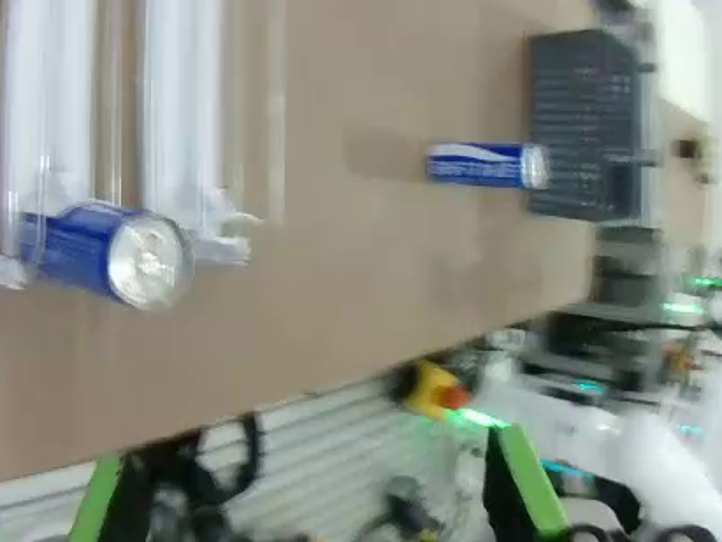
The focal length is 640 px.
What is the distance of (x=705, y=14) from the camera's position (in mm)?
3134

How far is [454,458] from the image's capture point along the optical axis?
3.702 ft

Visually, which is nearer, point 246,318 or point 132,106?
point 132,106

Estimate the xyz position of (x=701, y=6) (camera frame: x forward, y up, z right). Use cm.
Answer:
(313.9, 150.6, 202.4)

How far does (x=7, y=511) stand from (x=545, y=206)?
2.706 feet

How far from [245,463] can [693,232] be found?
2.574m

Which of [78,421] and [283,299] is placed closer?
[78,421]

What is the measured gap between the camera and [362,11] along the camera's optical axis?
25.05 inches

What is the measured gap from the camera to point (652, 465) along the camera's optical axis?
891 mm

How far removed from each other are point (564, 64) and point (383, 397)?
56.7 cm

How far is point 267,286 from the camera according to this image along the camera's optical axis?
1.895 ft

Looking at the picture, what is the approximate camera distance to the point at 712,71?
3.192 m

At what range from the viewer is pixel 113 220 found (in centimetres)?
31.4

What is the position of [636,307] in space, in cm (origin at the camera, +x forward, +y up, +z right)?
(264.4, -16.4, 122.0)

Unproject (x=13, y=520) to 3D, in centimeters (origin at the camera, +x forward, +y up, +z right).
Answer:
(53.4, -25.2, -33.8)

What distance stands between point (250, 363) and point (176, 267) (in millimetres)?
255

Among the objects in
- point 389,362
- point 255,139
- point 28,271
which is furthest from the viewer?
point 389,362

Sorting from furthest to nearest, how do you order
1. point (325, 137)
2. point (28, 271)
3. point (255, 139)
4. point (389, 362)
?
1. point (389, 362)
2. point (325, 137)
3. point (255, 139)
4. point (28, 271)

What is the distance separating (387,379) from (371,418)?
0.210ft

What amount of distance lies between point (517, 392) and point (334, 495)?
0.406 meters

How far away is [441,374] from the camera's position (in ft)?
3.238

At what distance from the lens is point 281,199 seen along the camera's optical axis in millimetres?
578

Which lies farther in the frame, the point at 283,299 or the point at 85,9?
the point at 283,299
